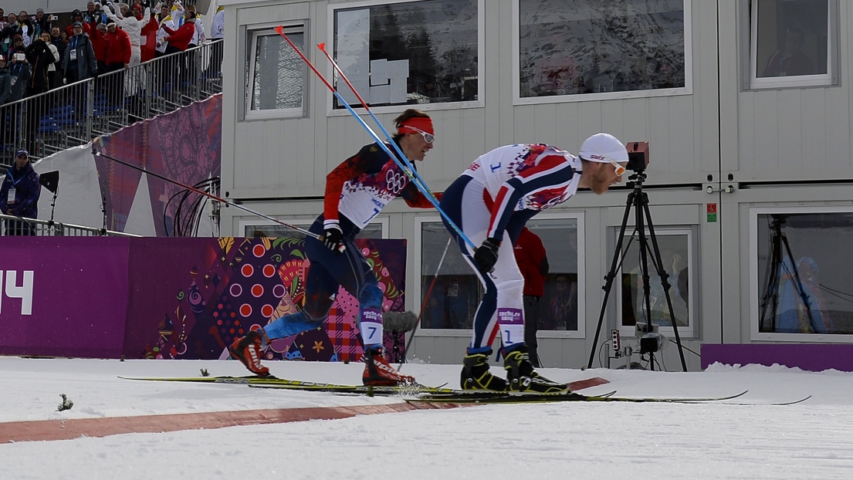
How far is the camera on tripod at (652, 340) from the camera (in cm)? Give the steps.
Edge pixels: (643, 323), (643, 354)
Real size ~ 26.2 cm
Size in pixels = 354 - 323 = 31 px
Focal length ~ 1020 px
Depth = focal length * real size / size in pixels = 1020 * 26.2 / 31 = 862.1 cm
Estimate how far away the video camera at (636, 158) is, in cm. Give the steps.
Edge pixels: (639, 141), (639, 172)
Real size ~ 26.3 cm
Size in pixels = 172 - 141 = 31 px
Depth = focal length * real size / size in pixels = 1020 * 26.3 / 31 = 865.4 cm
